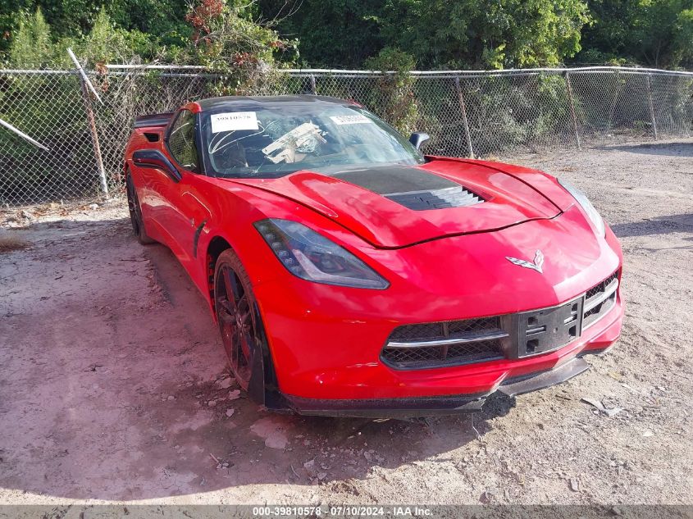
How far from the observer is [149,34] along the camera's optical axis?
14.0 metres

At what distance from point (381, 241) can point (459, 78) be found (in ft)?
30.2

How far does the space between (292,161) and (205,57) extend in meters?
5.70

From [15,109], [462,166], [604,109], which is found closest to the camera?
[462,166]

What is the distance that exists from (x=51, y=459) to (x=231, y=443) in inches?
29.4

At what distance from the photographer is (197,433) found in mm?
2631

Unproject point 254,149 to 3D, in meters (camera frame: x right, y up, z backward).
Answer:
(-0.57, 0.69, -3.64)

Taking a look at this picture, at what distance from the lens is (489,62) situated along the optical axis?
39.2ft

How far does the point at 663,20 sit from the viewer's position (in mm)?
17719

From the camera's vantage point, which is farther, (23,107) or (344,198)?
(23,107)

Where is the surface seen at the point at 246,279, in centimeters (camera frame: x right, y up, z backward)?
(-45, -9, -261)

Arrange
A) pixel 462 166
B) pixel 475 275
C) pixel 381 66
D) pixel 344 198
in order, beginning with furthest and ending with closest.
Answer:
pixel 381 66 > pixel 462 166 > pixel 344 198 > pixel 475 275

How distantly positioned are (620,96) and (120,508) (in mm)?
14659

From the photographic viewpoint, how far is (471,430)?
8.61 feet

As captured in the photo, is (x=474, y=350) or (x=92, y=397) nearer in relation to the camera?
(x=474, y=350)

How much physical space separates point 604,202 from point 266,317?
595cm

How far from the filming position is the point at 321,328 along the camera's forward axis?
2258mm

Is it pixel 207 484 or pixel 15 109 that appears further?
pixel 15 109

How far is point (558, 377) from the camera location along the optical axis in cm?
246

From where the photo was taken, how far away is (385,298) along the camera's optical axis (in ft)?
7.27

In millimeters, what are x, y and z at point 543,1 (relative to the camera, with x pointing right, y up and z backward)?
(3953, 5188, -11727)

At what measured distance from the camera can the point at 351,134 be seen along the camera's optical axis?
394 centimetres

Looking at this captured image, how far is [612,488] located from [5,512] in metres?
2.27
